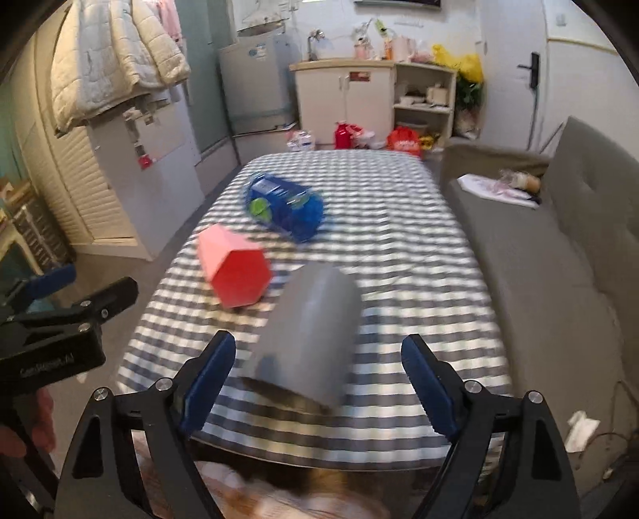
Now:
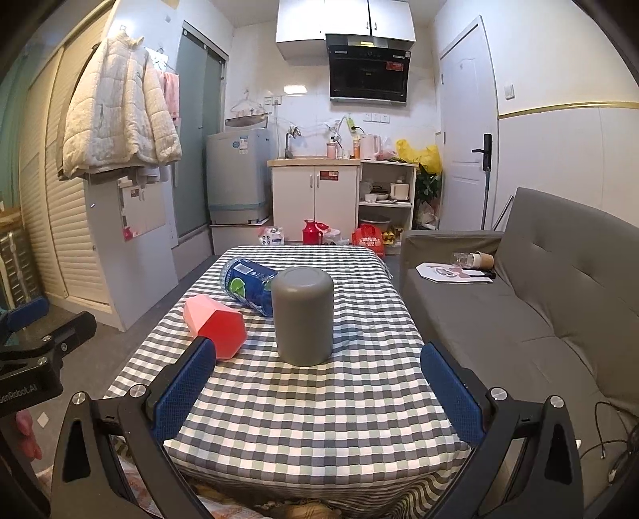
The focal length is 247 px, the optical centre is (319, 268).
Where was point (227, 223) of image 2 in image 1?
[251, 132]
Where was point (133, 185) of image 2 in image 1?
[144, 114]
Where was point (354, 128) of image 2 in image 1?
[384, 30]
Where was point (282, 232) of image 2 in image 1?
[312, 135]
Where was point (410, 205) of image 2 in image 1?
[449, 111]
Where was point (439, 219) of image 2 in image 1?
[480, 129]
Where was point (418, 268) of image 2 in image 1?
[461, 179]
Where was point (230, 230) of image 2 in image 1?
[255, 138]
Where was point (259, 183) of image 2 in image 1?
[283, 88]
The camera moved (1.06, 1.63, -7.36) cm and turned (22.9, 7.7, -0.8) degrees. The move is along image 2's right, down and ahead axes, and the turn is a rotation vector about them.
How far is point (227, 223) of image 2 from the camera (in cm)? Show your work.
In image 1: (251, 132)
Lens distortion: too large to triangulate
Depth by eye ≈ 201.9 cm
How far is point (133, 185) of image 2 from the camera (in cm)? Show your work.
In image 1: (144, 114)
Lens distortion: too large to triangulate
Depth by eye ≈ 104.2 cm
